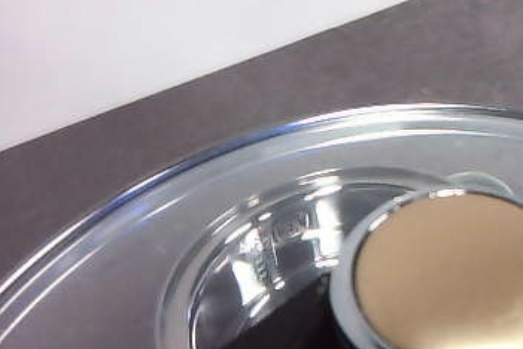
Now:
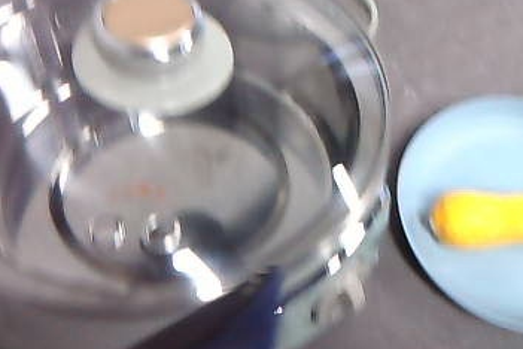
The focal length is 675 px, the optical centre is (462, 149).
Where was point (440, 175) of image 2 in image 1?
out of view
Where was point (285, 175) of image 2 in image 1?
hidden
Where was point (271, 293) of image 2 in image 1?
on the gripper
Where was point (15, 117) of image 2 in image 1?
[240, 296]
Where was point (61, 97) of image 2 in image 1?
[273, 279]
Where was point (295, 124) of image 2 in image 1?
hidden
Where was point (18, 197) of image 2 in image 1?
out of view
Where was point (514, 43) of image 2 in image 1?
out of view
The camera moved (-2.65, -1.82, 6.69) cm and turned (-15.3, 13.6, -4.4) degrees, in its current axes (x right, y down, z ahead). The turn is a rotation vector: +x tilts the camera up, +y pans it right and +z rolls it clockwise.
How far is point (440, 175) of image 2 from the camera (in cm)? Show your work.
Same point in image 1: out of view, so can't triangulate
Depth ≈ 52.9 cm
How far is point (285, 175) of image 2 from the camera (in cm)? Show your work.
Same point in image 1: hidden, so can't triangulate
Depth ≈ 44.2 cm
